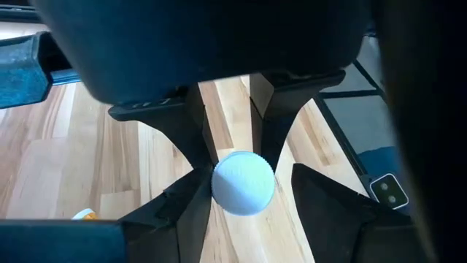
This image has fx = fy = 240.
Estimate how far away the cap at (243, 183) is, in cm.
9.6
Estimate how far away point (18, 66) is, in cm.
7.8
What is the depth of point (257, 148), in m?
0.13
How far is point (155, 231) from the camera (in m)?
0.04
